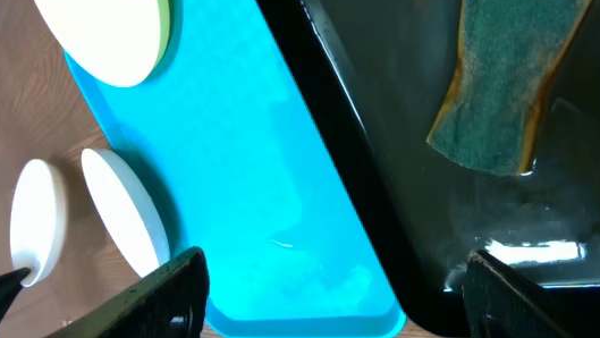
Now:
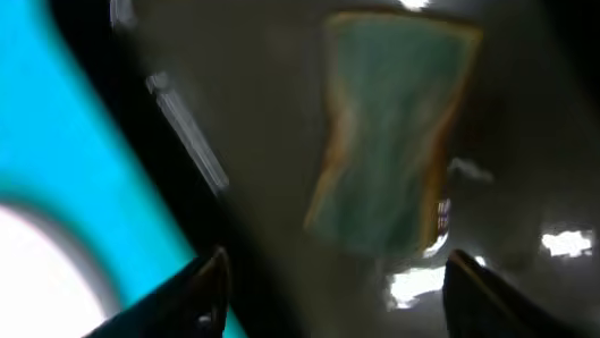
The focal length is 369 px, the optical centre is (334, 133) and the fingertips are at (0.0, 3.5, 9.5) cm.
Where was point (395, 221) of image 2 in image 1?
[498, 146]
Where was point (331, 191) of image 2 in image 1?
[451, 117]
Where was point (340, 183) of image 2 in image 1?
[458, 111]
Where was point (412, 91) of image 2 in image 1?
[527, 40]
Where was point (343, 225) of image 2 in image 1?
[453, 145]
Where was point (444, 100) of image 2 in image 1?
[554, 49]
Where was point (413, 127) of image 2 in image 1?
[524, 70]
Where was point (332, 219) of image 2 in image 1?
[446, 139]
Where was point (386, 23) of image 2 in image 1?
out of view
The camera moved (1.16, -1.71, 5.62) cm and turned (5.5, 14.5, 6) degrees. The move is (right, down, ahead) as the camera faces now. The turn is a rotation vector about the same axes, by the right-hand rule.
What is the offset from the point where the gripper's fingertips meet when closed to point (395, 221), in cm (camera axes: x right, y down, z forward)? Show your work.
In image 1: (498, 146)
Lens distortion: small
With the camera's turn undone = (498, 146) rotated by (-5.5, -14.5, -6) degrees = (398, 168)
Parallax in y = 168 − 221 = -53 px
Pixels from centre = 168 − 133 = 35 px
Depth = (focal length × move down − pixels from centre × move ahead) ÷ parallax = (369 × (-1.71) − 35 × 5.62) ÷ (-53) = (-630.99 − 196.7) ÷ (-53) = -827.69 ÷ (-53) = 15.6 cm
Right of the camera = (x − centre x) × depth ÷ focal length = (395 − 334) × 15.6 ÷ 369 = 2.6 cm
Down from the camera = (y − centre y) × depth ÷ focal length = (221 − 133) × 15.6 ÷ 369 = 3.7 cm
From the fingertips = (right, down, depth) − fingertips = (2.6, 3.7, 15.6) − (0.0, 3.5, 9.5) = (2.6, 0.2, 6.1) cm
Between the fingers? no
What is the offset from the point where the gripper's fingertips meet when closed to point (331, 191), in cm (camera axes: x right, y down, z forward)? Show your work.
In image 1: (451, 117)
Lens distortion: small
With the camera's turn undone = (451, 117) rotated by (-5.5, -14.5, -6) degrees = (354, 146)
Parallax in y = 146 − 191 = -45 px
Pixels from centre = 146 − 133 = 13 px
Depth = (focal length × move down − pixels from centre × move ahead) ÷ parallax = (369 × (-1.71) − 13 × 5.62) ÷ (-45) = (-630.99 − 73.06) ÷ (-45) = -704.05 ÷ (-45) = 15.6 cm
Right of the camera = (x − centre x) × depth ÷ focal length = (331 − 334) × 15.6 ÷ 369 = -0.1 cm
Down from the camera = (y − centre y) × depth ÷ focal length = (191 − 133) × 15.6 ÷ 369 = 2.5 cm
From the fingertips = (right, down, depth) − fingertips = (-0.1, 2.5, 15.6) − (0.0, 3.5, 9.5) = (-0.1, -1.0, 6.1) cm
Between the fingers? no
